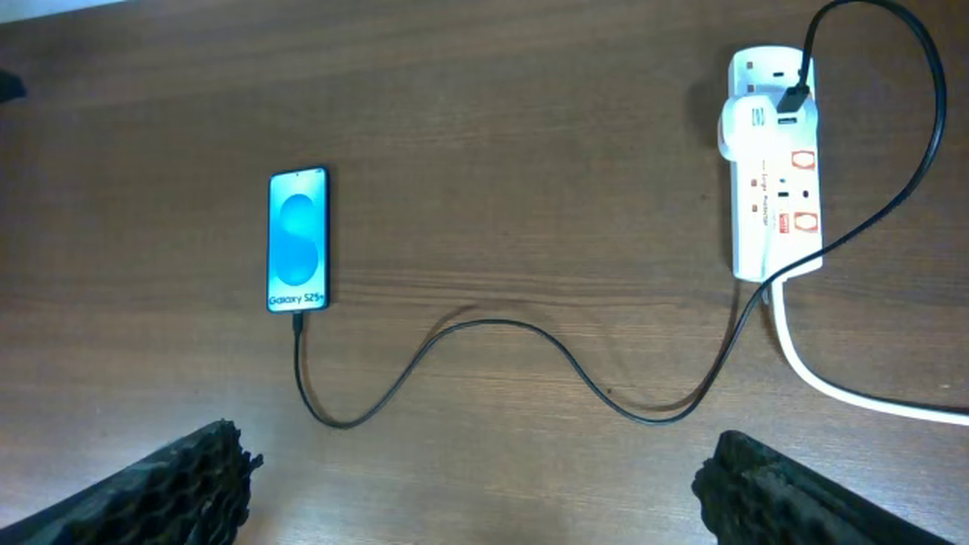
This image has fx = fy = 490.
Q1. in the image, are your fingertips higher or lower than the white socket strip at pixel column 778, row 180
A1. lower

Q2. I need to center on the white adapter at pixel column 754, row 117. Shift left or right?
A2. right

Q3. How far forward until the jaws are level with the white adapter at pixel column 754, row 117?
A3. 34.2 cm

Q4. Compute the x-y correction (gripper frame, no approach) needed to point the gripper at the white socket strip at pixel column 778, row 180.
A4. right: 25.3 cm and down: 3.2 cm

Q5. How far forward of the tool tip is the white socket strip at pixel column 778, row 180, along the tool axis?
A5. 34.1 cm

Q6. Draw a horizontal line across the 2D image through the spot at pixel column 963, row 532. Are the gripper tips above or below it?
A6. above

